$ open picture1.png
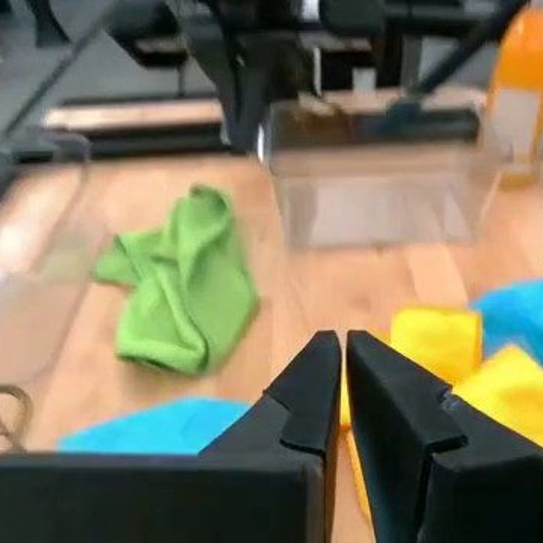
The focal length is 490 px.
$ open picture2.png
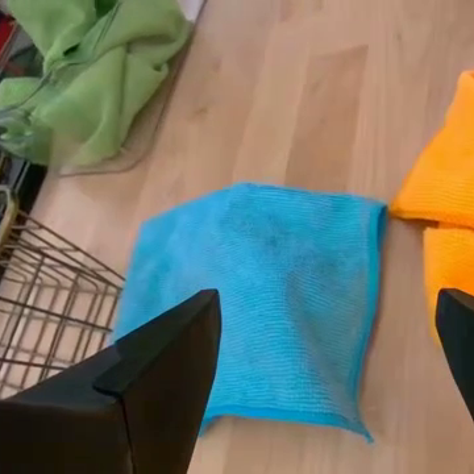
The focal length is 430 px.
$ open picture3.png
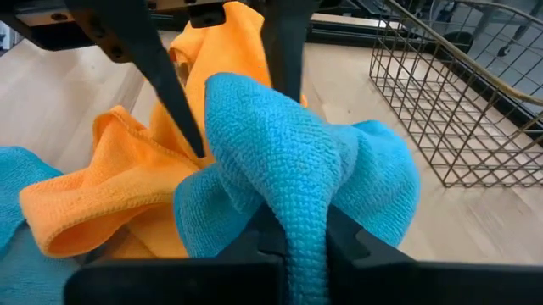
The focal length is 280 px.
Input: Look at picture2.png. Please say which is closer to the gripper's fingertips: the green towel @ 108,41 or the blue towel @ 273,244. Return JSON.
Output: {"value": "blue towel"}
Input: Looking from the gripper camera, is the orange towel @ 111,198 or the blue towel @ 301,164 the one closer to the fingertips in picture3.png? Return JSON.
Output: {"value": "blue towel"}
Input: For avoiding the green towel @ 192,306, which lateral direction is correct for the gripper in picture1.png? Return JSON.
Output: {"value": "right"}
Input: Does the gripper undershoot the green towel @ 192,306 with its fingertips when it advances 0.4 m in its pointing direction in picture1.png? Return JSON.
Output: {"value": false}
